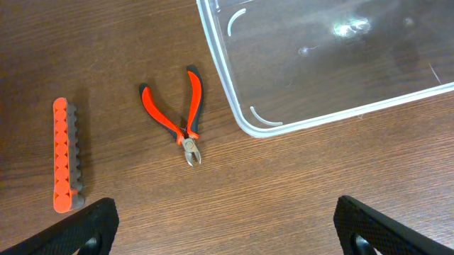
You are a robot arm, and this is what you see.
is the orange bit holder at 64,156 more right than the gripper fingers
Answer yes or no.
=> no
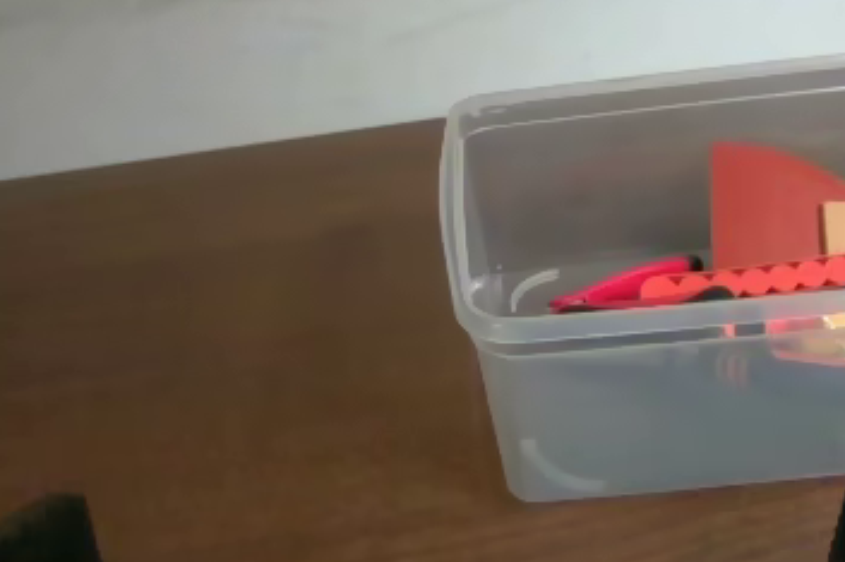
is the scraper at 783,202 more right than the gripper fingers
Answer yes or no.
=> yes
